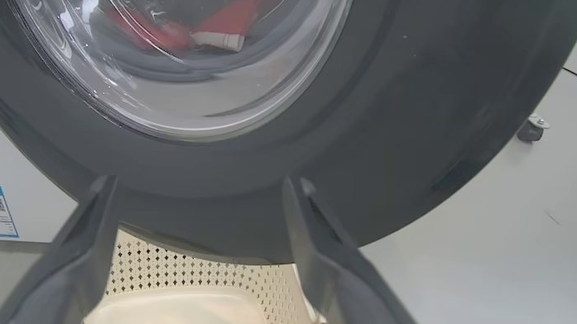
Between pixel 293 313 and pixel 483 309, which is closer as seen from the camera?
pixel 293 313

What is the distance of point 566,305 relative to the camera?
0.715 meters

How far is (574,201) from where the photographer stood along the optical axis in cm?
95.0

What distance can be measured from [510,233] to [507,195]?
0.122 m

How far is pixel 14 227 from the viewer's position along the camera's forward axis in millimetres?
514

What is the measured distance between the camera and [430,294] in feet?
2.207

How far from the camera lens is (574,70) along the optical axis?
5.155ft

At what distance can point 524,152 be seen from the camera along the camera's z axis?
1.073 metres

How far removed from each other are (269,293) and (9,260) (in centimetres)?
38.4

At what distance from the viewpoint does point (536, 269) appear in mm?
765

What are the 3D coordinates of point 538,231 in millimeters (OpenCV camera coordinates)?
(462, 129, 848)

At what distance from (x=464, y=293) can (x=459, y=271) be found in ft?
0.141

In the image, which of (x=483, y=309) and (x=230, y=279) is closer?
(x=230, y=279)

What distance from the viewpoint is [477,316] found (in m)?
0.661

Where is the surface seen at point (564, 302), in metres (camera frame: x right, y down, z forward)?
(0.429, 0.222, 0.717)

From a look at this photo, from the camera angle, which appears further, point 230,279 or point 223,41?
point 230,279

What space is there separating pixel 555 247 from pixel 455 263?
21.8cm

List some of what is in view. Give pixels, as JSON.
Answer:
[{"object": "washing machine door", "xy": [466, 38]}]
